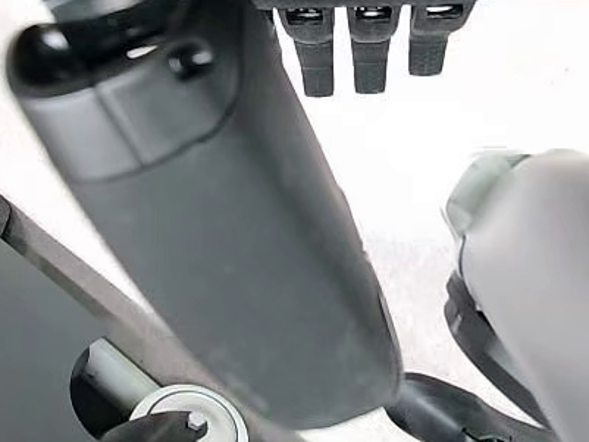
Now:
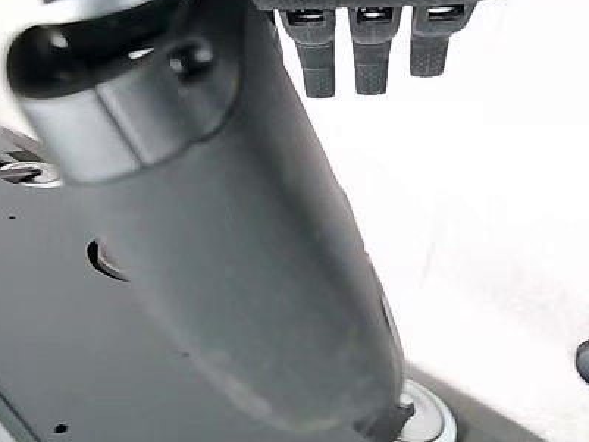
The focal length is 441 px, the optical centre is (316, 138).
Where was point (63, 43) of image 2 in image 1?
on the gripper
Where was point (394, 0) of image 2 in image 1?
on the gripper
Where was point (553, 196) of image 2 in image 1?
[400, 215]
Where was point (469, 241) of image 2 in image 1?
hidden
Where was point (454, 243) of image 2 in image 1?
hidden
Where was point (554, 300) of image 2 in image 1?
hidden
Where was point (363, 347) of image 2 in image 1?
on the gripper
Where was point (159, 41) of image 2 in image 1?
on the gripper
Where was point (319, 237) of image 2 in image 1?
on the gripper
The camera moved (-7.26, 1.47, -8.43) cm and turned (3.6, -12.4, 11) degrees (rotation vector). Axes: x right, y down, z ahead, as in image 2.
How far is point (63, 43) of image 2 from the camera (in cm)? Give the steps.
Match in image 1: it moves with the camera, so can't triangulate
Depth ≈ 5.1 cm
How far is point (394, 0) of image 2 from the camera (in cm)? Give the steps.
Match in image 1: it moves with the camera, so can't triangulate
Depth ≈ 7.8 cm
